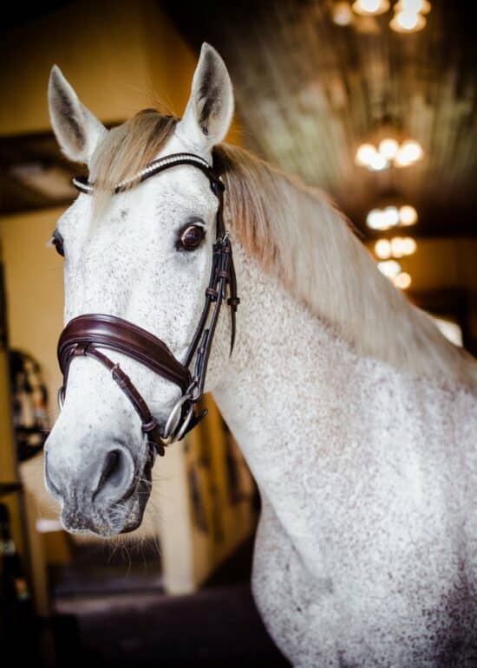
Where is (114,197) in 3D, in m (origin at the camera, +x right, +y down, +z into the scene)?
(-0.23, -0.26, 1.08)

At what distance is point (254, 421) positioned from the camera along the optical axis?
129cm

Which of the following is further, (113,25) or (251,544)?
(251,544)

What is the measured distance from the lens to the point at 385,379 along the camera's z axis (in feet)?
4.60

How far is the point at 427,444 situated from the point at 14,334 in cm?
446

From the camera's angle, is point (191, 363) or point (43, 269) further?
point (43, 269)

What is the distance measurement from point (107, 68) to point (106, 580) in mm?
4080

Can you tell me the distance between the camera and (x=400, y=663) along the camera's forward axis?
4.04 feet

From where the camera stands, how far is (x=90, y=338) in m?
0.97

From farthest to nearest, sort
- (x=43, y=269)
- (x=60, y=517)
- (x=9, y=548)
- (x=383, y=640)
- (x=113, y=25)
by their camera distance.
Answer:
(x=43, y=269)
(x=113, y=25)
(x=9, y=548)
(x=383, y=640)
(x=60, y=517)

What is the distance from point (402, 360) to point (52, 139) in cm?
313

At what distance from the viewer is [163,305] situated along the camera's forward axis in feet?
3.40

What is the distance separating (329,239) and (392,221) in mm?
5624

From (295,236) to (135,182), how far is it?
1.36ft

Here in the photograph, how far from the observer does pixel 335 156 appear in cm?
655

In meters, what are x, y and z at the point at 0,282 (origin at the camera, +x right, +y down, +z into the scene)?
(-1.36, -0.29, 3.28)

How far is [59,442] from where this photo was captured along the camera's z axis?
91 centimetres

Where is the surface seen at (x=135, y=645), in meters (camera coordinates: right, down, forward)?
(-0.62, 1.90, 3.48)

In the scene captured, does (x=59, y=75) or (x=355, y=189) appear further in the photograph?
(x=355, y=189)

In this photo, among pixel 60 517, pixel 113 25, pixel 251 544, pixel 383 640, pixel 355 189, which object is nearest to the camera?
pixel 60 517

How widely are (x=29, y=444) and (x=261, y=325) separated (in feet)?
9.97

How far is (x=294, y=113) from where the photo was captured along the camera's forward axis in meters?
5.30

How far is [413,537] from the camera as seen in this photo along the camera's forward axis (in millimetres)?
1261
